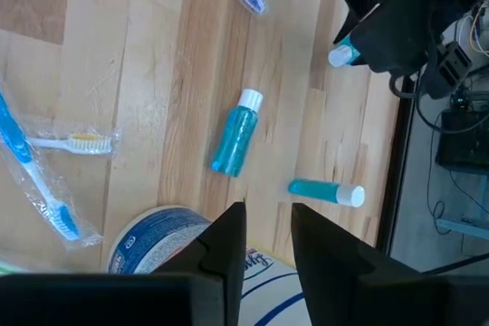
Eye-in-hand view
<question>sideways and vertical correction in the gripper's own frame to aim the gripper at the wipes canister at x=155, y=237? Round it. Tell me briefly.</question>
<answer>It's 7 centimetres to the left and 7 centimetres down.</answer>
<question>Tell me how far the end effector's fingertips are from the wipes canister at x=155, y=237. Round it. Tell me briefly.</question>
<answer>I'd put it at 13 centimetres.</answer>
